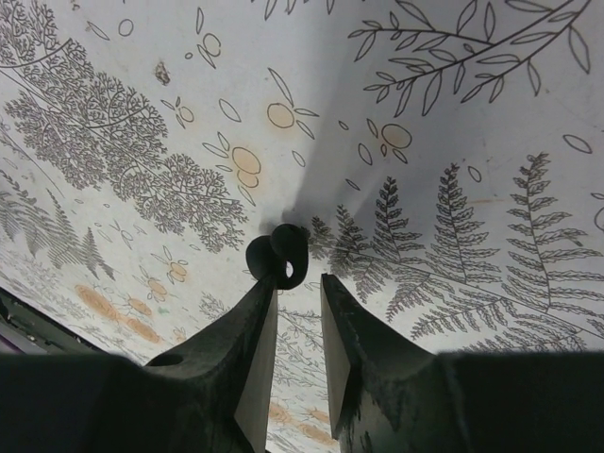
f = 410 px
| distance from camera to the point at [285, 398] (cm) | 26.8 |
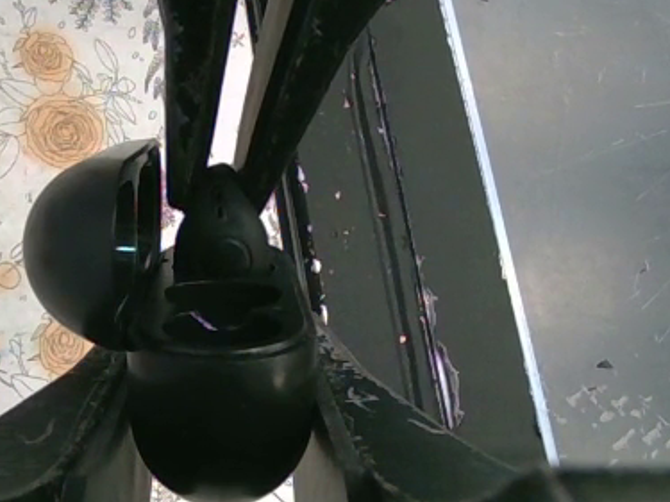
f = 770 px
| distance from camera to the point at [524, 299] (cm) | 46.4 |
